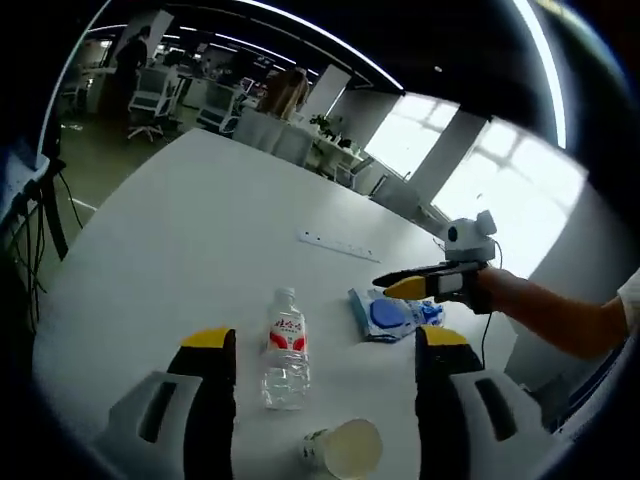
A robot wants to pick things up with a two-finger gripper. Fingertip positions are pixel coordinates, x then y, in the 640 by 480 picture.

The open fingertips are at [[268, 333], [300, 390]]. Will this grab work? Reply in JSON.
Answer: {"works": false, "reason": "too_narrow"}

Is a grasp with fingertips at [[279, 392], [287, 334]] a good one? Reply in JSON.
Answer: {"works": false, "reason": "finger_hits_object"}

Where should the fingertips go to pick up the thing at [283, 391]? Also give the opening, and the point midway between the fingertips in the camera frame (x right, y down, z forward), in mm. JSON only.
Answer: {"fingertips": [[253, 323], [311, 357]], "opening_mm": 88, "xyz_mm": [-56, 133, 243]}

